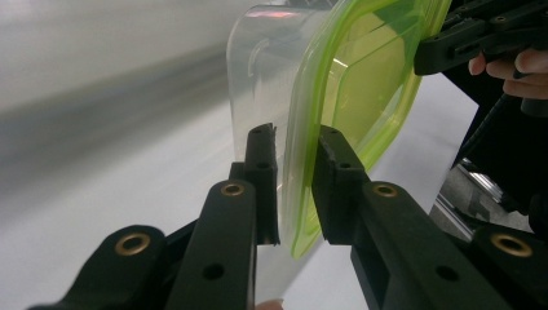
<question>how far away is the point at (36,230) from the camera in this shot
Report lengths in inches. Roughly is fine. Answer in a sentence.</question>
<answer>The camera is 6in from the point at (36,230).</answer>
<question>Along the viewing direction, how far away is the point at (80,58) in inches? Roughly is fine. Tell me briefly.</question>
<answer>Depth: 9in.</answer>
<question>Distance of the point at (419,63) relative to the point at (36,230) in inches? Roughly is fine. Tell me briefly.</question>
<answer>About 10in, straight-line.</answer>
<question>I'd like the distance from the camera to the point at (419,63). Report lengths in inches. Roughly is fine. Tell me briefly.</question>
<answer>Roughly 7in.</answer>
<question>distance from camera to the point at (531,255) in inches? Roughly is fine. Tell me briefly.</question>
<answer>Estimated at 2in.</answer>
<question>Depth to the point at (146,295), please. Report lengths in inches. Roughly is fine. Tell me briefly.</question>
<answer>Depth: 2in.</answer>
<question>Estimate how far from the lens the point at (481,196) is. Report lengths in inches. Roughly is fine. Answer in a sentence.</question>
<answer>The depth is 66in.</answer>
